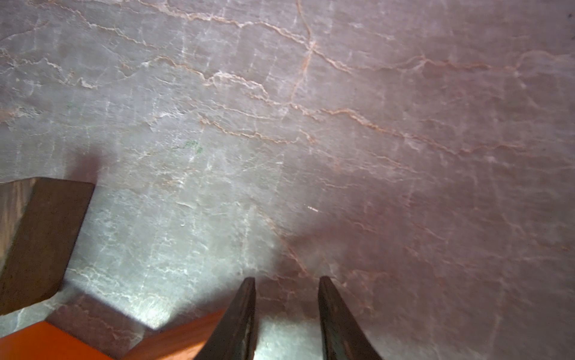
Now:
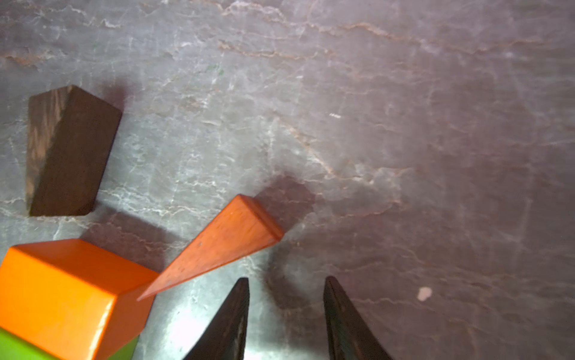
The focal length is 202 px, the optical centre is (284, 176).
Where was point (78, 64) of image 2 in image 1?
[51, 125]
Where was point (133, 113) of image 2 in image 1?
[106, 186]
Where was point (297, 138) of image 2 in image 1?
[273, 230]
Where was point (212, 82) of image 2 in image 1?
[190, 160]
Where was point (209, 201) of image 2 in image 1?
[179, 290]
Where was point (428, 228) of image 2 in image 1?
[398, 338]
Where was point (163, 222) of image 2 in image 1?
[131, 309]
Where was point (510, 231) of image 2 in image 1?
[478, 349]
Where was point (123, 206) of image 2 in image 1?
[91, 288]
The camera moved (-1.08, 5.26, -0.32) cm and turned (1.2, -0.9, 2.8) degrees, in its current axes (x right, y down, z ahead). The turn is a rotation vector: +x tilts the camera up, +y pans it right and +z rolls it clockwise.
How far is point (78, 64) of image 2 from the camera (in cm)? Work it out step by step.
Match in image 1: (51, 125)
Lens distortion: small, but non-square pixels can throw off triangulation
Estimated depth: about 14.2 cm
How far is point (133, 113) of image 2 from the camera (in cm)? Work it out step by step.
Match in image 1: (106, 186)
Lens distortion: small
Without the rotation = (106, 186) rotated by (-1.2, 0.9, -2.8) degrees = (112, 199)
Parallax in y = 199 - 113 = 86 px
Pixels from centre = 199 - 176 = 23 px
Depth = (focal length * move down - pixels from centre * move ahead) / parallax = (202 * 5.26 - 23 * (-0.32)) / 86 = (1062.52 - (-7.36)) / 86 = 1069.88 / 86 = 12.4 cm
